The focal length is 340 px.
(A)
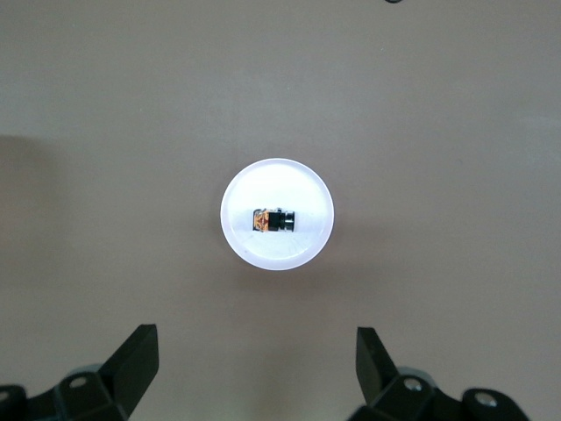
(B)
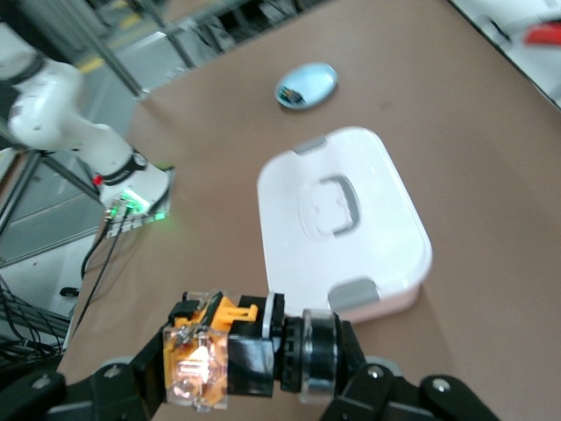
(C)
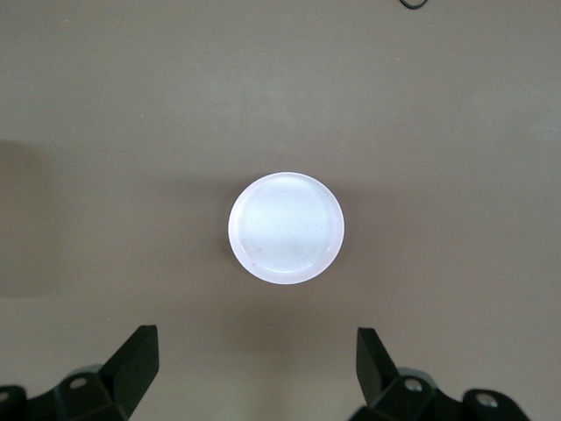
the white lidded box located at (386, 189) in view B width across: 0.237 m
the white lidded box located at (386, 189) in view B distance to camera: 0.529 m
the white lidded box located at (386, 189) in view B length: 0.334 m
